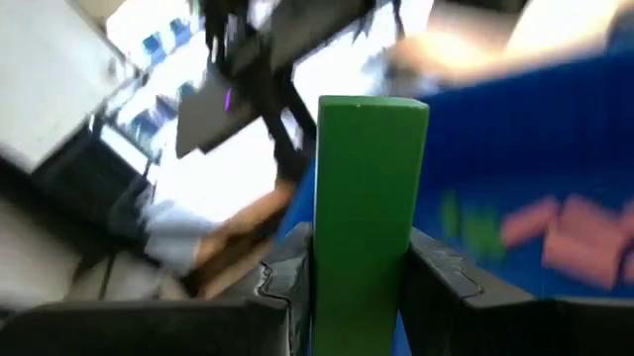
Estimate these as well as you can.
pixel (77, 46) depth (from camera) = 7 ft
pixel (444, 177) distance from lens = 2 ft
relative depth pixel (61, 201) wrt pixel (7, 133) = -5 ft
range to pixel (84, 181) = 8 ft
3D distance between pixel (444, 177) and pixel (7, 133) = 8 ft
